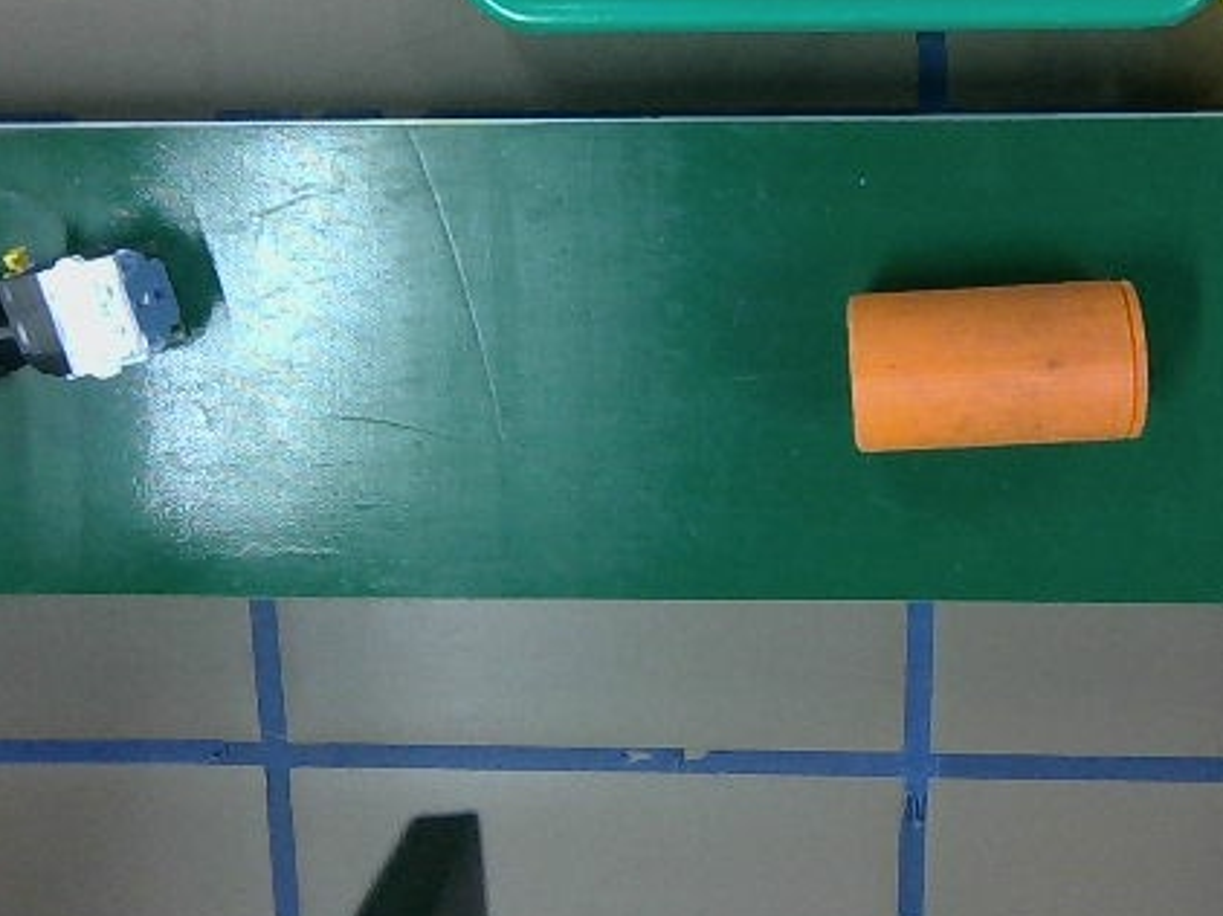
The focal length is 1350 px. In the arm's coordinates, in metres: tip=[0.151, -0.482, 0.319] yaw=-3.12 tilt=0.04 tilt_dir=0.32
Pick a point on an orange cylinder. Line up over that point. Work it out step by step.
Orange cylinder: pixel (1041, 363)
Spot straight below the gripper: (862, 453)
Offset right in the picture ~ 0.051 m
Offset up in the picture ~ 0.026 m
Picture right, in the arm's axes = (cos(yaw), sin(yaw)) = (cos(-3.12), sin(-3.12)) = (-1.000, -0.022)
Picture up, in the arm's axes = (-sin(yaw), cos(yaw)) = (0.022, -1.000)
Move = offset right * picture right + offset up * picture up = 0.051 * (-1.000, -0.022) + 0.026 * (0.022, -1.000) = (-0.050, -0.027) m
Target = tip + move = (0.151, -0.482) + (-0.050, -0.027) = (0.101, -0.509) m
Distance to move = sqrt((-0.050)**2 + (-0.027)**2) = 0.057 m
Lined up already (within 0.02 m)? 0.057 >= 0.02, so no
